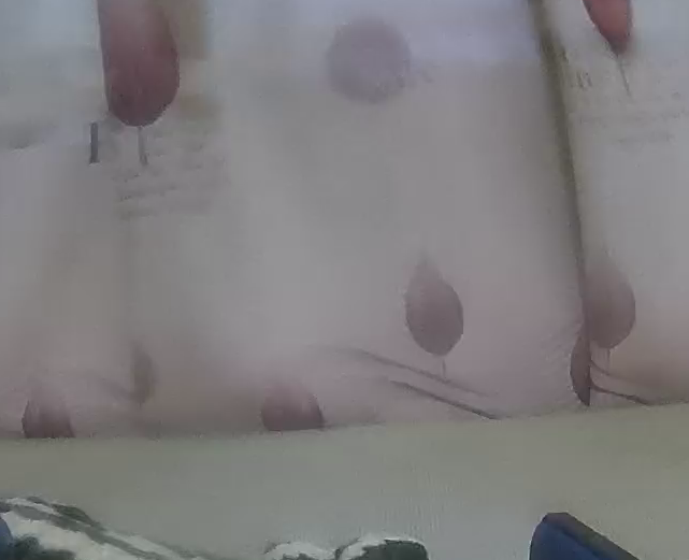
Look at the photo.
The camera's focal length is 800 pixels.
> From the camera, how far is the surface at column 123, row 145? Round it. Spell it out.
twenty-six inches
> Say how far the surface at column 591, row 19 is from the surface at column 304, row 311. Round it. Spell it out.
fourteen inches
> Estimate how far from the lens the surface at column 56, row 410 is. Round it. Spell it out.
thirty inches
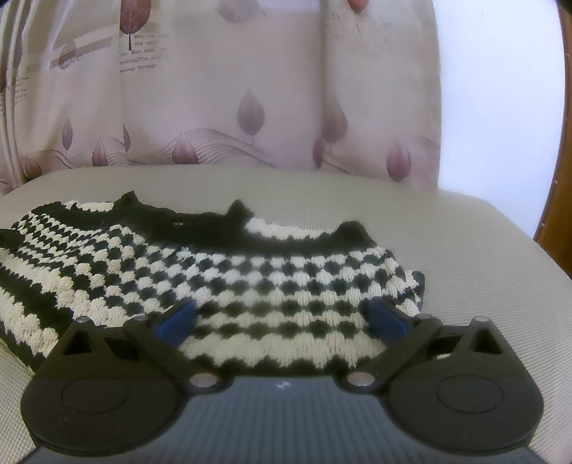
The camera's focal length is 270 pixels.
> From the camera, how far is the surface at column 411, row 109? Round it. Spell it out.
seventeen inches
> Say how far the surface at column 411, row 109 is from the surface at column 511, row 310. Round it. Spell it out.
sixteen inches
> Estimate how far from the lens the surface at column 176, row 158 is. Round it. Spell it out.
twenty inches
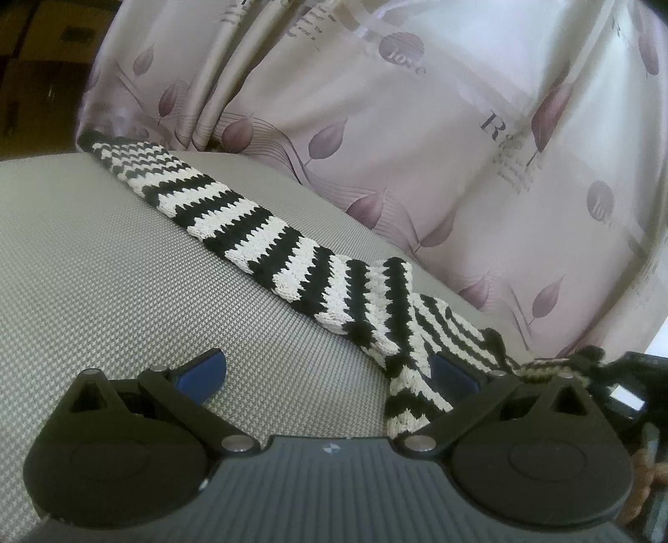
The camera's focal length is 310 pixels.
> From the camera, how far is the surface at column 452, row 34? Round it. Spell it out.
fifteen inches
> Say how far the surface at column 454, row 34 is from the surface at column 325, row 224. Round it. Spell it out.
seventeen inches
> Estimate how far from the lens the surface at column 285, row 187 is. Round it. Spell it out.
twenty inches
